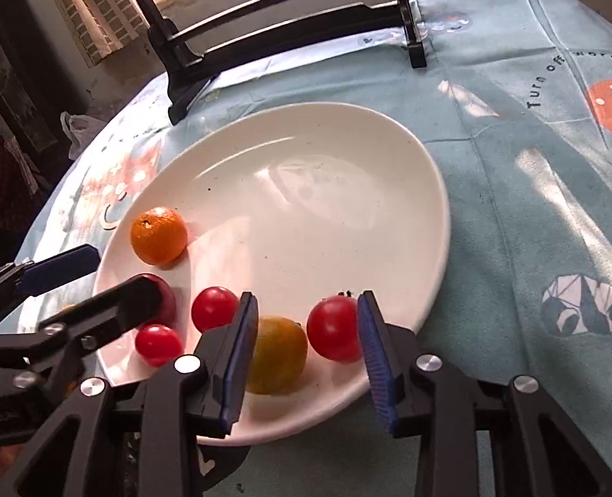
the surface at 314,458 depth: 14 centimeters
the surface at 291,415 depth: 13 centimeters
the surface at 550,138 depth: 17 centimeters
